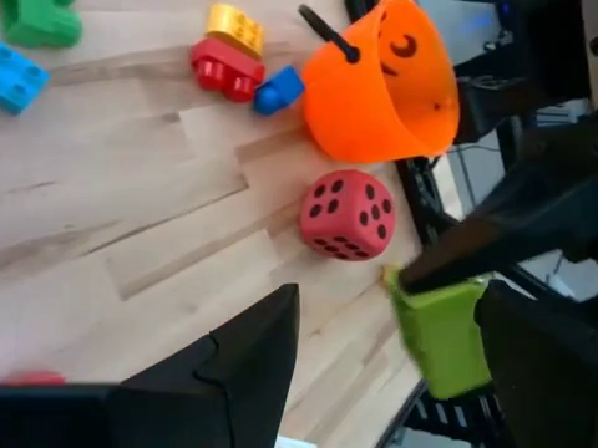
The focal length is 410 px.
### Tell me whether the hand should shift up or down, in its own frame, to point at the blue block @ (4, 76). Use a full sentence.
In the gripper's own frame, pointing straight at the blue block @ (4, 76) requires the gripper to move up.

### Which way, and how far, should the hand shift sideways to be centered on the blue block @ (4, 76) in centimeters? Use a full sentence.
The lateral offset of the blue block @ (4, 76) from the gripper fingertips is 23.2 cm to the left.

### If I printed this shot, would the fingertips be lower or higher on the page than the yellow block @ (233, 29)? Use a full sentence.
In the shot, the fingertips appear lower than the yellow block @ (233, 29).

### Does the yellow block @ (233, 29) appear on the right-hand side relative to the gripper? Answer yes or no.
no

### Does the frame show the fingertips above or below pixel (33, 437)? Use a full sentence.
In the frame, the fingertips are above pixel (33, 437).

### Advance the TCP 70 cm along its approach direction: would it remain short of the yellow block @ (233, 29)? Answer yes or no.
no

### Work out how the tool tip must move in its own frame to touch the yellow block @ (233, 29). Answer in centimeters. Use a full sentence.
In gripper coordinates, the offset from the fingertips to the yellow block @ (233, 29) is 12.9 cm to the left, 10.5 cm up and 34.4 cm forward.

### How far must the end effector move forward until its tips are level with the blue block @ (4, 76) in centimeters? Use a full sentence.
To be level with the blue block @ (4, 76), the gripper must still advance 17.4 cm.

